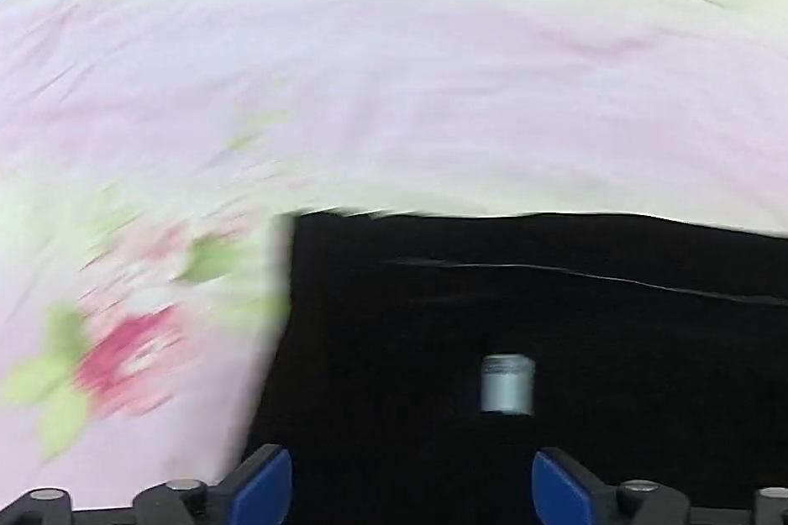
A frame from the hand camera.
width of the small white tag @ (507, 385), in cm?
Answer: 2.7cm.
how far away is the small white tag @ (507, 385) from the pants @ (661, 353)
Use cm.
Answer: 8.9cm.
